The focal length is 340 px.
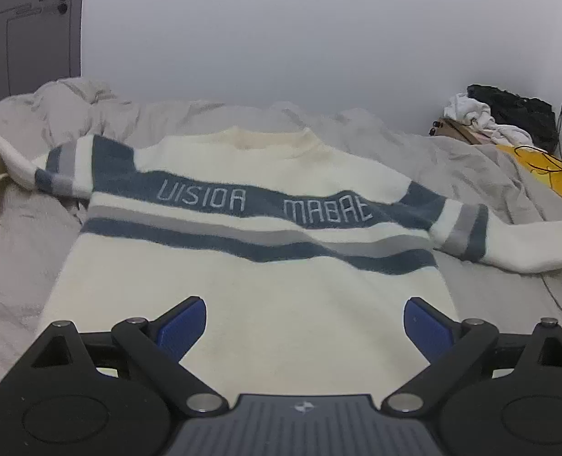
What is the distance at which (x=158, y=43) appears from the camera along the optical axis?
3.994 ft

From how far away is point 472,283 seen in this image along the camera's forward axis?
45.9 cm

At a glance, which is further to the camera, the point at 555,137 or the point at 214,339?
the point at 555,137

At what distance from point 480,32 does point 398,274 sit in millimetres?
1283

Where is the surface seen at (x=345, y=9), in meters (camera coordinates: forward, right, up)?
(1.105, 0.229, 0.846)

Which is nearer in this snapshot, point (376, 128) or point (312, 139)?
point (312, 139)

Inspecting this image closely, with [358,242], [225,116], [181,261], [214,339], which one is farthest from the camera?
[225,116]

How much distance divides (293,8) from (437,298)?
119.2cm

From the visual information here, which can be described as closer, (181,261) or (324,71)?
(181,261)

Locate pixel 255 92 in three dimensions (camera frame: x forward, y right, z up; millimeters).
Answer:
(1333, -114, 558)

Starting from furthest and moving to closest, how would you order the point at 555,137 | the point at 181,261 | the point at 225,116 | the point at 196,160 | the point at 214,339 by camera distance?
the point at 555,137
the point at 225,116
the point at 196,160
the point at 181,261
the point at 214,339

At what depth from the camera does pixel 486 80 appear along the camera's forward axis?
120.2cm

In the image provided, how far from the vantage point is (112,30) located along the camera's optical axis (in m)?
1.175

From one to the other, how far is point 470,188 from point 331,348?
57.5cm

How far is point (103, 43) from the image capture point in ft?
3.966

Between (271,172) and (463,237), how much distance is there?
363 millimetres

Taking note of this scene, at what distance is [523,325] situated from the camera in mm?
392

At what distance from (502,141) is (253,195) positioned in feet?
3.272

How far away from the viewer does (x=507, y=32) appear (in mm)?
1049

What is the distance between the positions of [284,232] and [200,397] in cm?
42.2

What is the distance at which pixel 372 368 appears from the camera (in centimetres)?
31.7

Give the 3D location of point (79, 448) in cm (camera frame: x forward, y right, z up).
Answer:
(4.3, -3.7, -3.9)

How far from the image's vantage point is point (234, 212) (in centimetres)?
50.6
